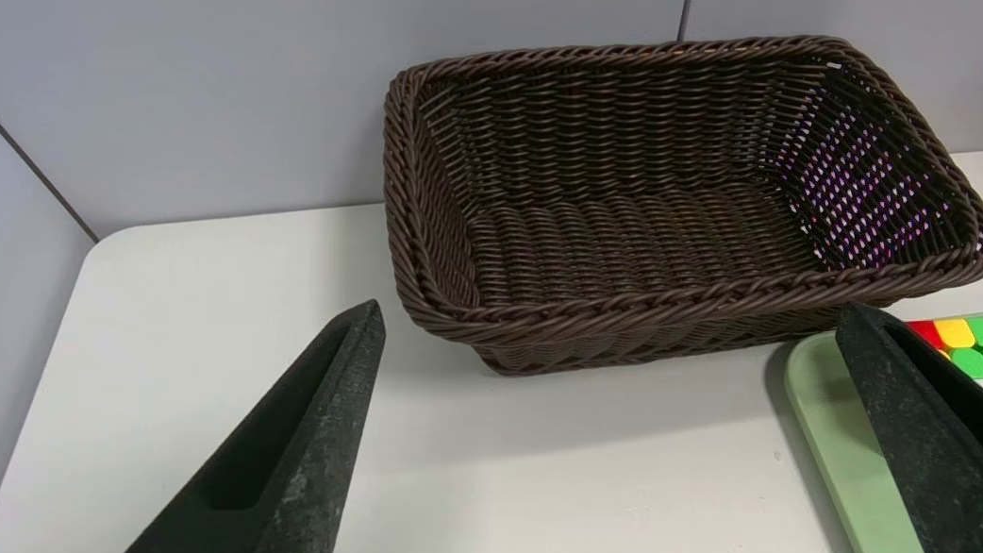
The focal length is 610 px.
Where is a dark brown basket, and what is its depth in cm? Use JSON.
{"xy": [618, 217], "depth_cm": 42.3}
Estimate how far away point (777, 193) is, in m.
0.439
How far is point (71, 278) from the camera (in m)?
0.402
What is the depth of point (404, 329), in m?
0.379
